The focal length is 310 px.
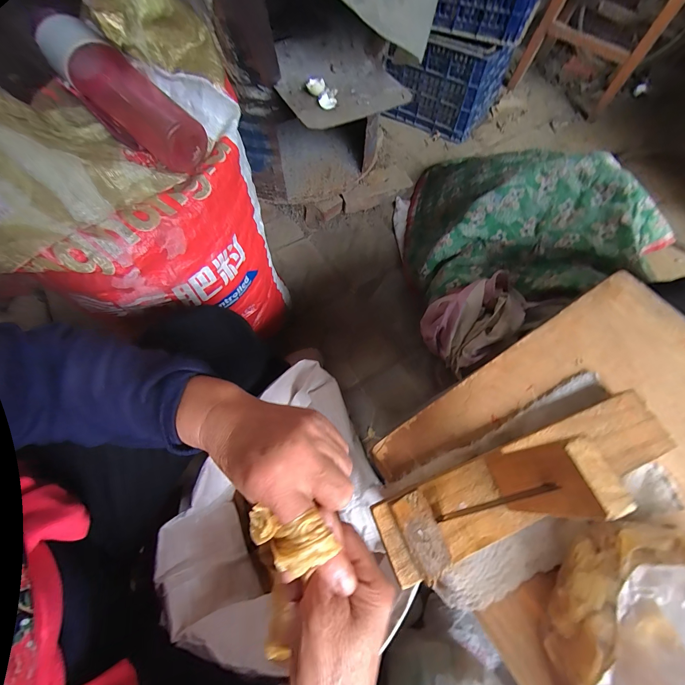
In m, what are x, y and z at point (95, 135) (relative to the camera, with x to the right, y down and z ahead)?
(-0.321, -0.270, 0.398)

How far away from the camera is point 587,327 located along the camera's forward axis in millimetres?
352

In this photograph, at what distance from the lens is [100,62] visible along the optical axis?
38.9 cm

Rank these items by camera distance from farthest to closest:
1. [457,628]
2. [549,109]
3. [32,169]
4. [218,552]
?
[549,109]
[457,628]
[218,552]
[32,169]

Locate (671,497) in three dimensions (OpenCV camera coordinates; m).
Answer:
(0.295, 0.139, 0.283)

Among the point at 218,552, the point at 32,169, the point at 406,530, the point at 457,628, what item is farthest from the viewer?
the point at 457,628

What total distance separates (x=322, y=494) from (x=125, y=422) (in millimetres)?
185

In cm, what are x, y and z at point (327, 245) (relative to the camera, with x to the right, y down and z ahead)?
(-4.8, -31.1, 99.2)

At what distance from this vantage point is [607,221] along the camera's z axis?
75.9 centimetres

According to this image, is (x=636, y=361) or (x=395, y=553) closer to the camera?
(x=395, y=553)

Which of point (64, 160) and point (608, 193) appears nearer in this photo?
point (64, 160)

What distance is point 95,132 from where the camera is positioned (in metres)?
0.398

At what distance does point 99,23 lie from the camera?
0.352m

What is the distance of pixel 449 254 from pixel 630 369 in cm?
56.1

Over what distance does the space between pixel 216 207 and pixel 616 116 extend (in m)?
1.684

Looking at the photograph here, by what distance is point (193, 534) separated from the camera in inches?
17.61

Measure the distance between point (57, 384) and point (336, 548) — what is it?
250 millimetres

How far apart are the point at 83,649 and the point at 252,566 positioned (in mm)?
248

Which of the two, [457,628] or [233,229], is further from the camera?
[457,628]

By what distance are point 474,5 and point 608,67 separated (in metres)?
1.076

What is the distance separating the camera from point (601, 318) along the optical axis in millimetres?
359

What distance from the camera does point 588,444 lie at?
0.606 feet

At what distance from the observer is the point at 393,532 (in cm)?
24.7
